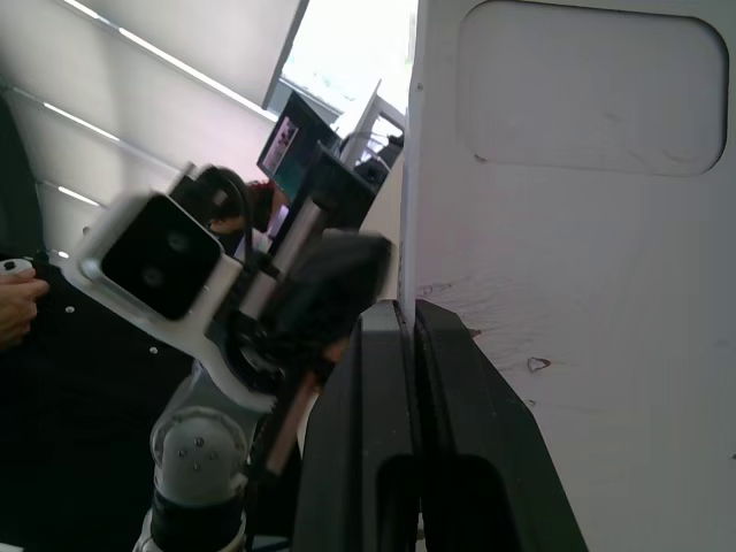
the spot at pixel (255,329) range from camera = 173 millimetres
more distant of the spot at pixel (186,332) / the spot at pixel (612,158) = the spot at pixel (186,332)
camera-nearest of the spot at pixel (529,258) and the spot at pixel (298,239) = the spot at pixel (529,258)
